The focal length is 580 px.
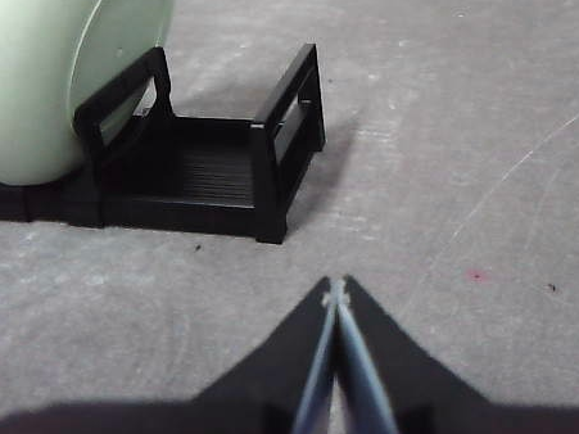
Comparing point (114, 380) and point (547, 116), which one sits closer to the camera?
point (114, 380)

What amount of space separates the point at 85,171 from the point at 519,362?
0.867ft

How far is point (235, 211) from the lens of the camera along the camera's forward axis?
34.4cm

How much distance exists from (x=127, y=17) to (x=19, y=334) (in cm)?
18.5

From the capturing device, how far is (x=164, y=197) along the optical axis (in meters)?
0.384

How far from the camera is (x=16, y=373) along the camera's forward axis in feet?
0.948

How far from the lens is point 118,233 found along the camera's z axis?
1.212ft

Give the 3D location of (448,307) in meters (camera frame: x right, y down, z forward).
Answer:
(0.079, 0.045, 0.286)

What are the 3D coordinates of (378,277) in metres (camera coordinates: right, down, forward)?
(0.047, 0.033, 0.309)

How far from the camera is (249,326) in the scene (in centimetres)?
29.4

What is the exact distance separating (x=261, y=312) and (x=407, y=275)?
0.079 meters

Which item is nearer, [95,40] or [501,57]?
[95,40]

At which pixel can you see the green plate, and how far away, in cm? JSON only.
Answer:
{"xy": [64, 19], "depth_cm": 28.7}

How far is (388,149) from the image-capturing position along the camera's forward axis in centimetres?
41.1

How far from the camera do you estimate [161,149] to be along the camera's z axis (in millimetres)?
433

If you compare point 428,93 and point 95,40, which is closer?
point 95,40

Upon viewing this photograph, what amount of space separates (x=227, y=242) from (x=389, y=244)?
0.096 meters

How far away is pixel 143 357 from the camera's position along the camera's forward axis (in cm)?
28.7
